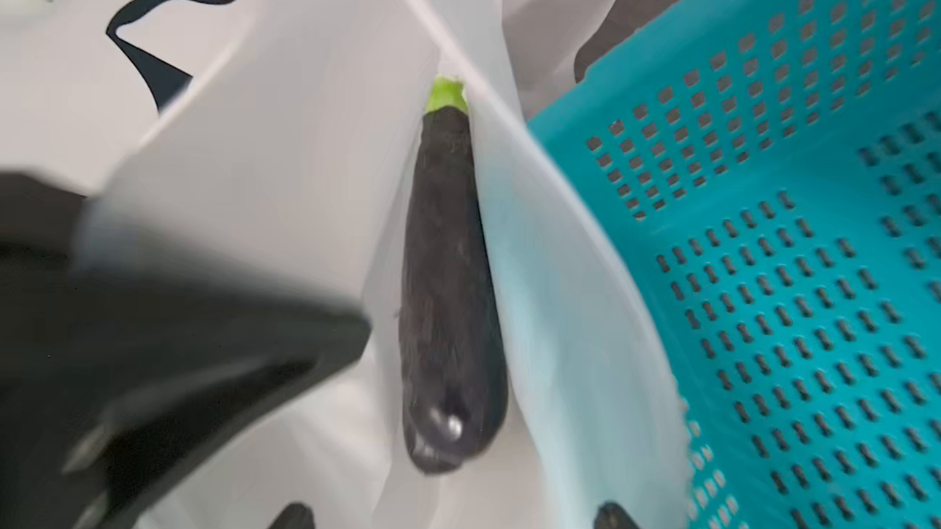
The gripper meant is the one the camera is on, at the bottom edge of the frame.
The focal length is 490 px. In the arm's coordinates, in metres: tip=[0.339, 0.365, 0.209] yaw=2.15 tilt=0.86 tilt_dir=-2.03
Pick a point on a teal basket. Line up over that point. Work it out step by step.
Teal basket: at (875, 157)
Spot straight below the gripper: (652, 437)
Offset right in the picture: about 0.109 m
Offset up in the picture: about 0.119 m
Picture right, in the arm's axes = (cos(yaw), sin(yaw)) = (cos(2.15), sin(2.15)) = (-0.547, 0.837)
Picture up, in the arm's axes = (-sin(yaw), cos(yaw)) = (-0.837, -0.547)
Move = offset right * picture right + offset up * picture up = 0.109 * (-0.547, 0.837) + 0.119 * (-0.837, -0.547) = (-0.159, 0.026) m
Goal = tip + move = (0.339, 0.365) + (-0.159, 0.026) = (0.180, 0.391) m
Length of the move = sqrt((-0.159)^2 + 0.026^2) = 0.161 m
Lined up to begin with (within 0.02 m)? 0.161 >= 0.02, so no
